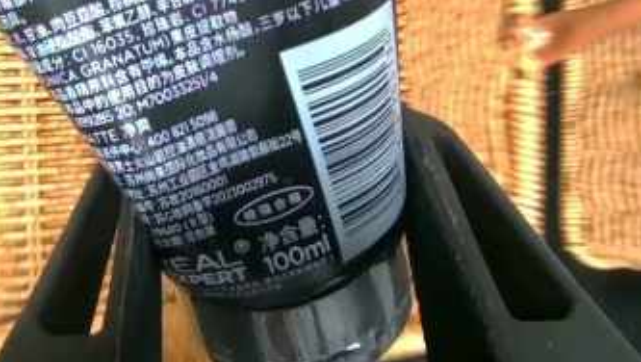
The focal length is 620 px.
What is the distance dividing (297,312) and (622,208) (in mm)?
236

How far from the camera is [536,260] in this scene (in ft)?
0.295

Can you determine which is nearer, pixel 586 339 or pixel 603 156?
pixel 586 339

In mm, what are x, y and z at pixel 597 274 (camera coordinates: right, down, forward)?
(135, 46, 332)

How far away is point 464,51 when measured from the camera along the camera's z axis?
232 millimetres

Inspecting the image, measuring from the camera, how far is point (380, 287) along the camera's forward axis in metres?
0.105

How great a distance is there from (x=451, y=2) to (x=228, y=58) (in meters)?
0.183

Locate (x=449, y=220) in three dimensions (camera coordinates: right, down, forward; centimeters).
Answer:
(1.8, 0.6, 9.6)

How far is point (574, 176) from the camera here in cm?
31.3

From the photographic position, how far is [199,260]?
91mm

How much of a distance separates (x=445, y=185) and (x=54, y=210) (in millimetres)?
151

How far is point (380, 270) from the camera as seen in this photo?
0.104 metres

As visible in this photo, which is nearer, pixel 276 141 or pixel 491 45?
pixel 276 141

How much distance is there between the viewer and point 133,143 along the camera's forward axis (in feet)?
0.253

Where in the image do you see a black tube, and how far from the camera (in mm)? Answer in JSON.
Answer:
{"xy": [179, 25], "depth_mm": 67}

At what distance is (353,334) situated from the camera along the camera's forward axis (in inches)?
4.16

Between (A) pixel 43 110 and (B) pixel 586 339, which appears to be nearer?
(B) pixel 586 339

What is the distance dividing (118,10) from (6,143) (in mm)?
155
